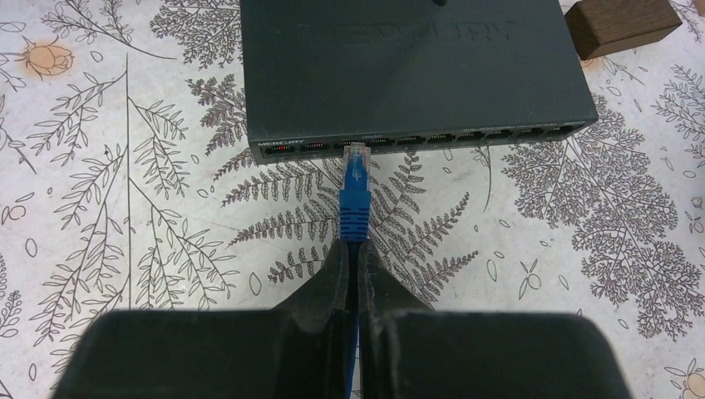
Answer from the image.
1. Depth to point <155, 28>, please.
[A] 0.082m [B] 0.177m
[B] 0.177m
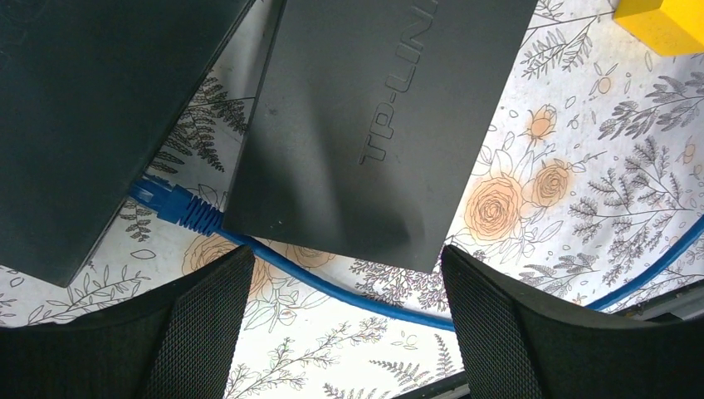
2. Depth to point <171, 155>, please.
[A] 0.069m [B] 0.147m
[B] 0.147m
